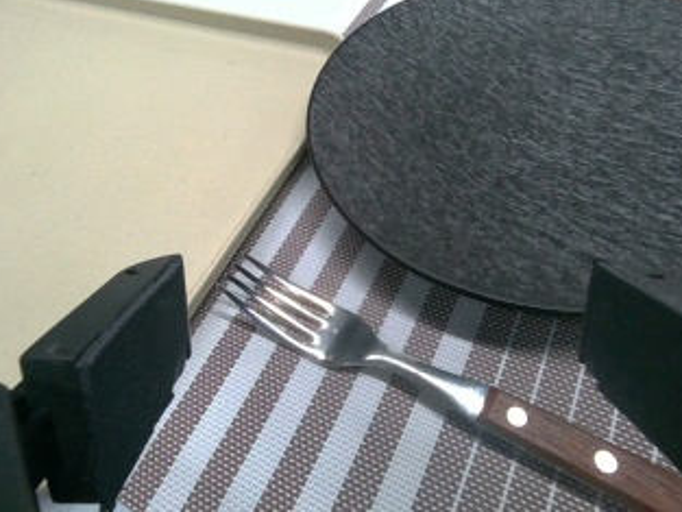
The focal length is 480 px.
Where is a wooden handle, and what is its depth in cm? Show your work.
Pixel: (650, 486)
Opposite edges: (586, 481), (605, 442)
Apparent span = √((605 − 586)² + (481 − 442)²) = 43 px
Actual span ≈ 1.3 cm
Depth = focal length × actual span ÷ apparent span = 480 × 1.3 ÷ 43 = 14.5 cm
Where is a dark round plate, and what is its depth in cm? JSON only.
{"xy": [552, 129], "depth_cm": 21.8}
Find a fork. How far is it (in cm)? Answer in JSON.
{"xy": [312, 325], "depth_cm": 18.8}
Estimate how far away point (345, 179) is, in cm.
20.1
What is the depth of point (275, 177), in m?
0.22
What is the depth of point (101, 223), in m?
0.23
